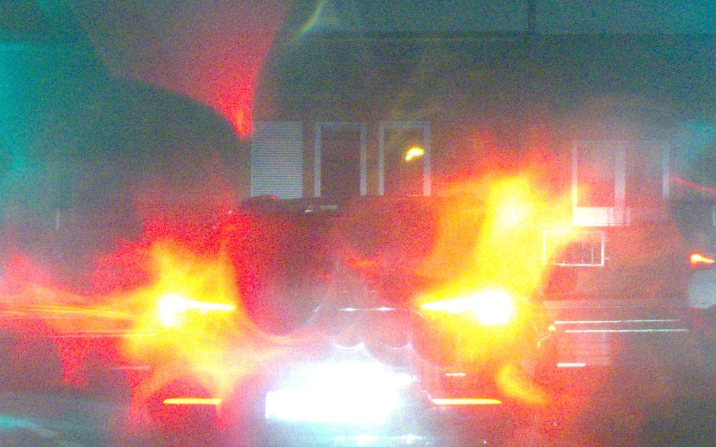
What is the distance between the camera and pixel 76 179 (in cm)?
3095

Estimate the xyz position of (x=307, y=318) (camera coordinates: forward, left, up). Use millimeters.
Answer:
(8315, 213, -402)

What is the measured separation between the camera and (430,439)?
325 inches

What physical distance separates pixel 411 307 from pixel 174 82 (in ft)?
73.9

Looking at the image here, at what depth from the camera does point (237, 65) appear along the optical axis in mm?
30578

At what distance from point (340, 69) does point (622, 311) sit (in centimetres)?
629

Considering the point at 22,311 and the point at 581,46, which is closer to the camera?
the point at 22,311

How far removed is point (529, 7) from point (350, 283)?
73.4 feet

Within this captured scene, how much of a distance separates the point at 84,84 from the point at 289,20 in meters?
3.39

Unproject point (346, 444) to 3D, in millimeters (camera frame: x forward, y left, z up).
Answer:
(8264, 47, -925)

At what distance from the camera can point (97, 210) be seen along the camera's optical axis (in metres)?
31.1

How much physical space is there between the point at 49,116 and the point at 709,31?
10.3 meters

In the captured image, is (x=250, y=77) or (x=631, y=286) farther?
(x=250, y=77)

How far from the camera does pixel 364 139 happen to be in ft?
101

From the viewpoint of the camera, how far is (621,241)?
2779cm

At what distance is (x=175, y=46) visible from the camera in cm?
3080

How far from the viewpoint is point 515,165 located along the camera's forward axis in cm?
3040

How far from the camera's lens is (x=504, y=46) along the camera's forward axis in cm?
3041

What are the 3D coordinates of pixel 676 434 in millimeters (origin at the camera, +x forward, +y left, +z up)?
(14515, -2342, -1540)

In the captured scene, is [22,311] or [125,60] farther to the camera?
[125,60]

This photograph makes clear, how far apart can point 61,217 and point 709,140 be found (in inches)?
400
